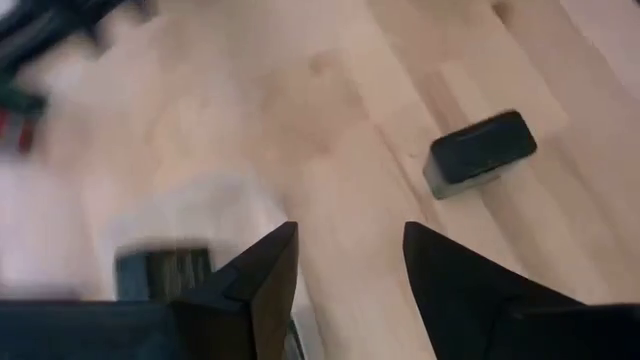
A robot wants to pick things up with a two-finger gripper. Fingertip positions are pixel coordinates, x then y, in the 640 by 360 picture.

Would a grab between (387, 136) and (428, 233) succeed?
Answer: No

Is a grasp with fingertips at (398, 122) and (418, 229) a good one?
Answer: No

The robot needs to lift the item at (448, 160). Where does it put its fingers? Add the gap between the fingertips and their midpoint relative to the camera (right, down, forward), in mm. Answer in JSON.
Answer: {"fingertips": [[455, 124], [490, 194]], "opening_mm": 53, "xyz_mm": [103, -17, 222]}

